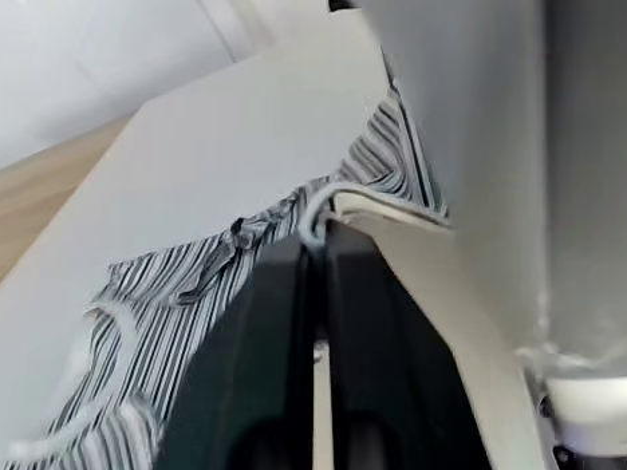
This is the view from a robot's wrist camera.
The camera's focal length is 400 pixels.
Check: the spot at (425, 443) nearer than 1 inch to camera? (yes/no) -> No.
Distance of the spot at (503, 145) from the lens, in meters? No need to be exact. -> 0.09 meters, roughly.
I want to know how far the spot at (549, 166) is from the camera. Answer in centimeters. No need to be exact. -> It's about 7 centimeters away.
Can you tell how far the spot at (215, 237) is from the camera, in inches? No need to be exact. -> The depth is 16 inches.
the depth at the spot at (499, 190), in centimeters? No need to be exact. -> I'd say 9 centimeters.
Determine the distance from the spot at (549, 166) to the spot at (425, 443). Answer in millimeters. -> I get 53 millimeters.
